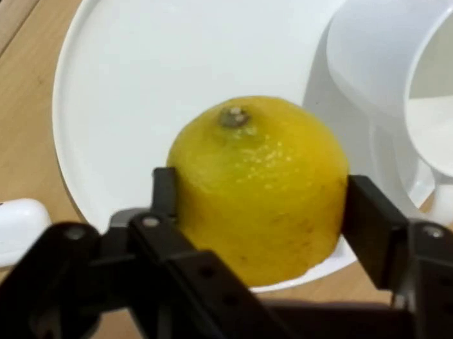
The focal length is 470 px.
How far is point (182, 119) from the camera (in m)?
0.32
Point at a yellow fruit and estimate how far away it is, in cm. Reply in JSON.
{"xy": [256, 158], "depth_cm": 14.9}
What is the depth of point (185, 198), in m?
0.16
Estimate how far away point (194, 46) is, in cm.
30.0
